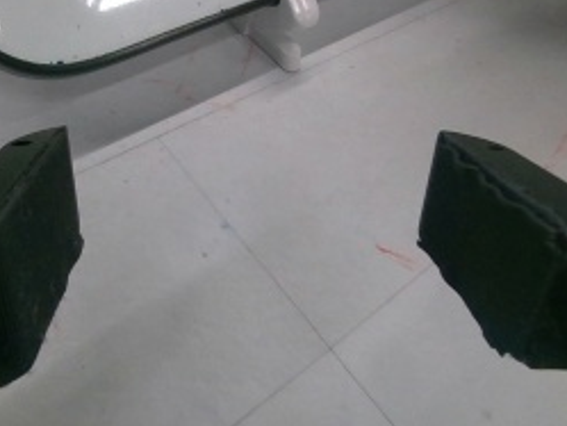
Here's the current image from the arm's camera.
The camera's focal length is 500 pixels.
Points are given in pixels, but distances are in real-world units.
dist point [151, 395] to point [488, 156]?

9.8 centimetres

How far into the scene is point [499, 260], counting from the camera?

8.9 centimetres

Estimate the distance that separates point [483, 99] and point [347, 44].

6.5 centimetres

